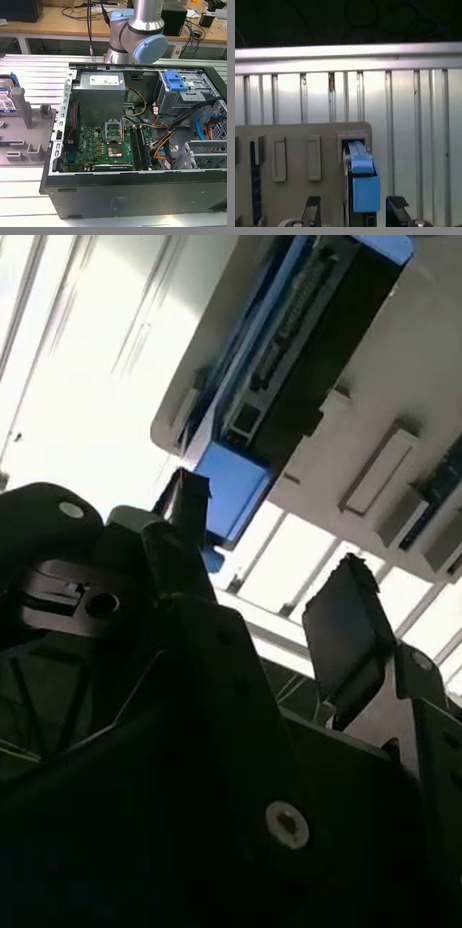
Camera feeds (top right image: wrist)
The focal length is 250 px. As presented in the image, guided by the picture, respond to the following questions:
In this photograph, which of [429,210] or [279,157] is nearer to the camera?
[279,157]

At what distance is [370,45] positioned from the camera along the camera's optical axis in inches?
13.54

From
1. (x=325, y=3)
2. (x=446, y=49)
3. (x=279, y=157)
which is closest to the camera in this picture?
(x=279, y=157)

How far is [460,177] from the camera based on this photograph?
353mm

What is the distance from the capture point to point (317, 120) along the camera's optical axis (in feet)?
1.13

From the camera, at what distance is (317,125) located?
33.6cm

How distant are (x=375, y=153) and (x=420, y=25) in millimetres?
1011

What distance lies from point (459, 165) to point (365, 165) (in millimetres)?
225

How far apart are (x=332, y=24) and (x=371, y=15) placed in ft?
0.62

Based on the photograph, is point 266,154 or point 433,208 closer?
point 266,154

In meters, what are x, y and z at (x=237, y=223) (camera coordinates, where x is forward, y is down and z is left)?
(0.322, 0.148, 0.149)

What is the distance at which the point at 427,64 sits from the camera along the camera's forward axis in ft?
1.14

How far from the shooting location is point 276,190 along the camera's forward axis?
33.4 centimetres

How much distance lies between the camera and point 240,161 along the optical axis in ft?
1.09

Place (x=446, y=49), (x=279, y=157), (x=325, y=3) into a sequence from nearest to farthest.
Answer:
(x=279, y=157), (x=446, y=49), (x=325, y=3)

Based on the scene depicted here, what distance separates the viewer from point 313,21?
116.4cm

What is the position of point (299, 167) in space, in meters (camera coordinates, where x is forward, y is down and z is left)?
(0.334, 0.074, 0.068)

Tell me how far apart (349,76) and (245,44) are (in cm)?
99.8

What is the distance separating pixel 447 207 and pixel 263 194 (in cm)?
26.1

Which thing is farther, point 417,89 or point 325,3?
point 325,3

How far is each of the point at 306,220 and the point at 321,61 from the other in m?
0.26

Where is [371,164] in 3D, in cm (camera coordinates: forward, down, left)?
(18.6, 3.8, -1.8)

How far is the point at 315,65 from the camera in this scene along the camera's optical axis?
34.3 centimetres
